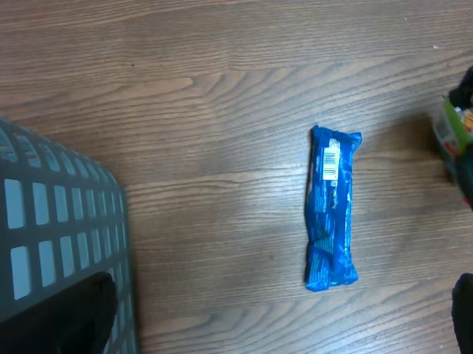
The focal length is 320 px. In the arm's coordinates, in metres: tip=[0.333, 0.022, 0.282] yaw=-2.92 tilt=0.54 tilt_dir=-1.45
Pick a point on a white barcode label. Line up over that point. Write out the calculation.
White barcode label: at (330, 151)
Going straight down, the gripper lands at: (264, 225)
Gap right in the picture ≈ 0.075 m
Gap up in the picture ≈ 0.087 m
Picture right, in the arm's axes = (cos(yaw), sin(yaw)) = (cos(-2.92), sin(-2.92)) = (-0.976, -0.220)
Picture up, in the arm's axes = (-sin(yaw), cos(yaw)) = (0.220, -0.976)
Move = gap right × picture right + gap up × picture up = 0.075 × (-0.976, -0.220) + 0.087 × (0.220, -0.976) = (-0.054, -0.101) m
Goal = tip + move = (0.333, 0.022) + (-0.054, -0.101) = (0.279, -0.079) m
Distance to move = √((-0.054)² + (-0.101)²) = 0.115 m
Lined up before moving (within 0.02 m)? 0.115 ≥ 0.02, so no
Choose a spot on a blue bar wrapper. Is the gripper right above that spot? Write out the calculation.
Blue bar wrapper: at (330, 271)
Going straight down, the gripper lands at: (264, 225)
Gap right in the picture ≈ 0.077 m
Gap up in the picture ≈ -0.051 m
Picture right, in the arm's axes = (cos(yaw), sin(yaw)) = (cos(-2.92), sin(-2.92)) = (-0.976, -0.220)
Picture up, in the arm's axes = (-sin(yaw), cos(yaw)) = (0.220, -0.976)
Move = gap right × picture right + gap up × picture up = 0.077 × (-0.976, -0.220) + (-0.051) × (0.220, -0.976) = (-0.086, 0.033) m
Goal = tip + move = (0.333, 0.022) + (-0.086, 0.033) = (0.247, 0.055) m
Distance to move = √((-0.086)² + 0.033²) = 0.092 m
Lined up (within 0.02 m)? 0.092 ≥ 0.02, so no
